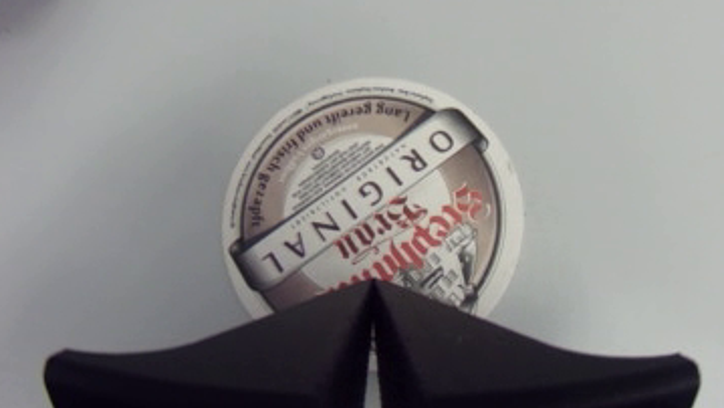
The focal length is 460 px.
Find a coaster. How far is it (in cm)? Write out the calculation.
Pixel: (372, 202)
Edges: (224, 199), (520, 197)
Size in pixels = √((520 − 224)² + (199 − 197)²) = 296 px
Actual size ≈ 10.1 cm
Distance from the camera = focal length × actual size ÷ size in pixels = 460 × 10.1 ÷ 296 = 15.7 cm
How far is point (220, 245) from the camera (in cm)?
15.0
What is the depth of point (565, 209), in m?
0.140
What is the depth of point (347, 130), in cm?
16.1
